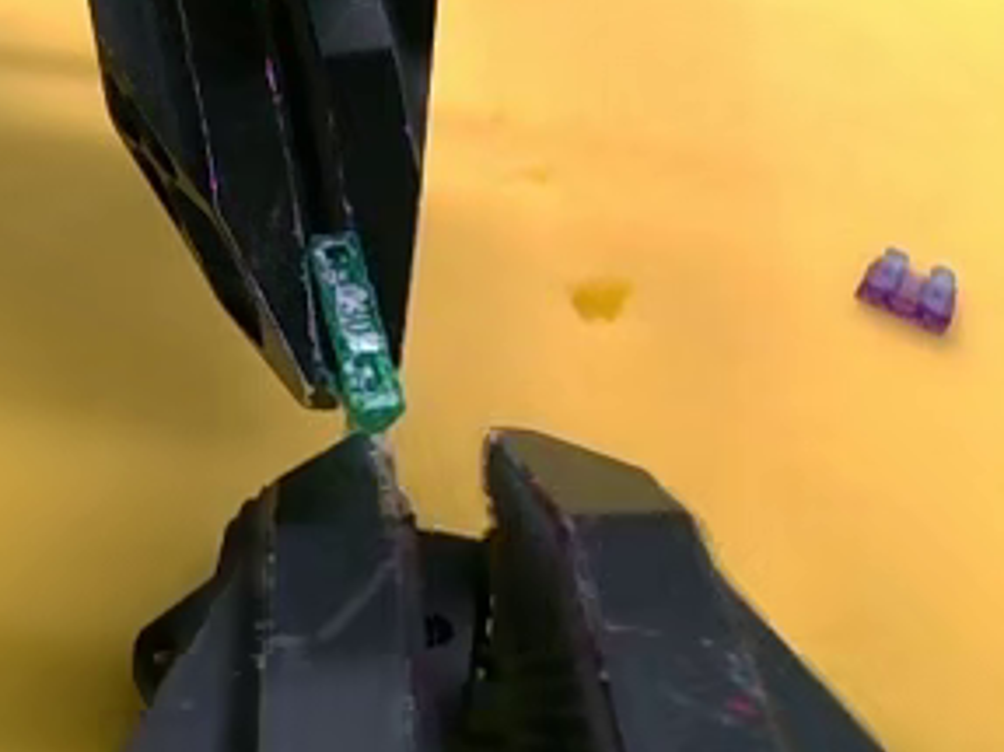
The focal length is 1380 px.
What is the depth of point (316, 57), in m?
0.136
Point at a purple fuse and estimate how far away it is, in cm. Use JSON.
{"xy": [904, 285], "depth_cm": 28.0}
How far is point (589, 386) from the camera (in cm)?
25.8
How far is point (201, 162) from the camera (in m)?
0.129
